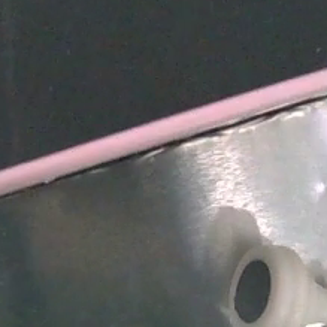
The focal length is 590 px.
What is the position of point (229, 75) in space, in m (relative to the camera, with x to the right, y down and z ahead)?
(0.011, -0.015, 0.105)

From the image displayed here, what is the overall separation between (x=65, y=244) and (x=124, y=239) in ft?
0.03

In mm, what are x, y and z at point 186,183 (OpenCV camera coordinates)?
(4, 3, 101)

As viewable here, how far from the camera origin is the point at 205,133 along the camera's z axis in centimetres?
10.3

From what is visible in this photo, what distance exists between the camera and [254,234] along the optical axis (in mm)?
102

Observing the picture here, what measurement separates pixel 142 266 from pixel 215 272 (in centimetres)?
1.3

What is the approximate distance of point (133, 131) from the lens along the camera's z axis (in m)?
0.10

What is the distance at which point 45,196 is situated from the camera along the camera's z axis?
0.323ft

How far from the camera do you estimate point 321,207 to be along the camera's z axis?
10.4cm

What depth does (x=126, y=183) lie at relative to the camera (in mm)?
100

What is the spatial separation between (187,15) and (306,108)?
0.03 m

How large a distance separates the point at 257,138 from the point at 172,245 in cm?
2.3

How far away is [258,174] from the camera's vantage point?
0.10m

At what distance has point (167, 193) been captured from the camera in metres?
0.10

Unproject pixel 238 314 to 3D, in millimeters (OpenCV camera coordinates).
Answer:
(13, 26, 100)

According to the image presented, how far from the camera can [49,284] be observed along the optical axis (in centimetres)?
9.8

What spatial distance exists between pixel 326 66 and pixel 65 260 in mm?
57
